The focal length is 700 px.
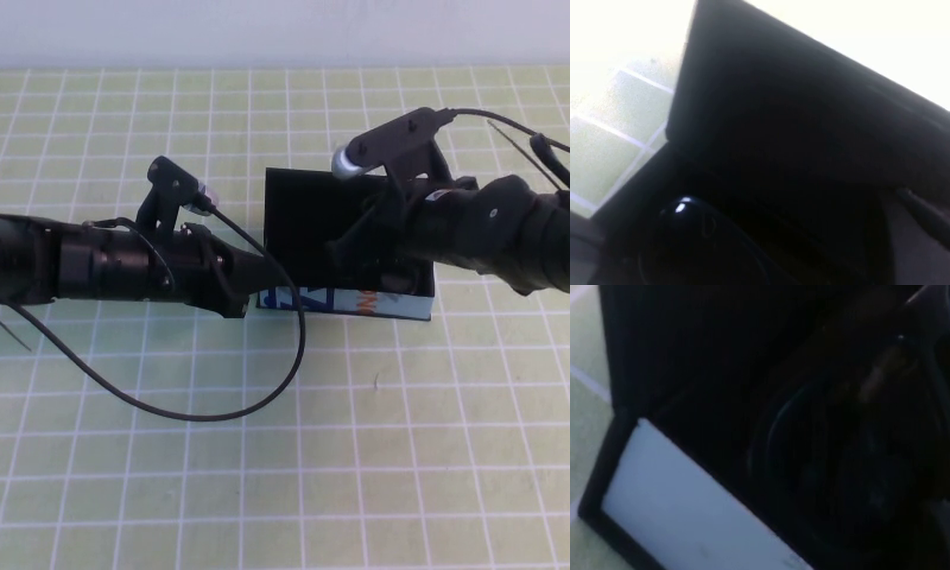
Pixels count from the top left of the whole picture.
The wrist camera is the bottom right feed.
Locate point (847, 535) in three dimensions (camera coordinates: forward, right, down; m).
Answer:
(0.146, 0.018, 0.022)

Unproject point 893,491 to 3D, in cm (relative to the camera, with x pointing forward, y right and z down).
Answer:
(15.5, 2.8, 1.4)

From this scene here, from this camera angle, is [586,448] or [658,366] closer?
[658,366]

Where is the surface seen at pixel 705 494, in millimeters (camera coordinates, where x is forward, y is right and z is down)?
(126, -10, 12)

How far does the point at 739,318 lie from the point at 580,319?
0.052 meters

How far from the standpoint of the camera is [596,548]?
5.87 inches

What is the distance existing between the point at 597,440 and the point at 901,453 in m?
0.070

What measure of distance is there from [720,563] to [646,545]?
0.020 m

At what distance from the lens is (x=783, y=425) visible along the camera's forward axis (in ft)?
0.493

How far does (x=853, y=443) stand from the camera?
156 millimetres

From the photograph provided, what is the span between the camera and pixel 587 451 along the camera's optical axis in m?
0.163

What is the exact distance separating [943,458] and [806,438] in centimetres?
3.2

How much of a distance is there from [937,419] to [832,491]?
3.4 cm

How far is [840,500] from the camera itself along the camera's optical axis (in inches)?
5.91

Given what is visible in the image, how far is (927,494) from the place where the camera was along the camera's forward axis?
0.510 ft

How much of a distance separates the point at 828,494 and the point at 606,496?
0.046m

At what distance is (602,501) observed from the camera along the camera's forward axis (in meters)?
0.145

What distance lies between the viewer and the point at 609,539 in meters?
0.149

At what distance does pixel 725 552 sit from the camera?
0.130 m
